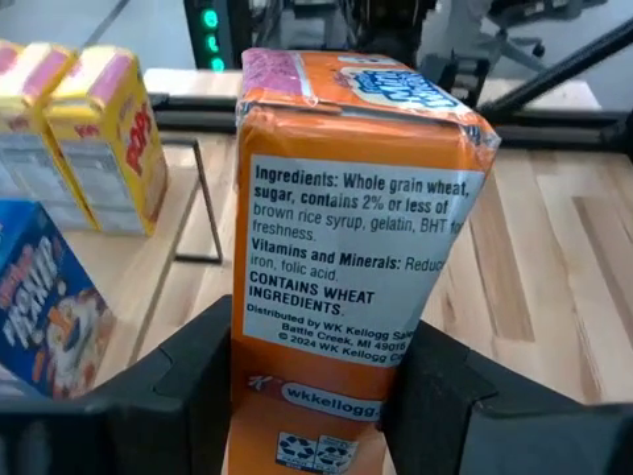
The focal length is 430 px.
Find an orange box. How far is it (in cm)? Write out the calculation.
Position in the image: (351, 251)
Edge pixels: (233, 260), (441, 266)
Size in pixels = √((441 - 233)² + (266 - 260)²) = 208 px
Real size ≈ 3.3 cm
Distance from the camera = focal length × real size / size in pixels = 430 × 3.3 / 208 = 6.8 cm
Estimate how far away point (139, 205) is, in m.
0.32
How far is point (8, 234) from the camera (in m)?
0.20
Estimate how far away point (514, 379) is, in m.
0.06
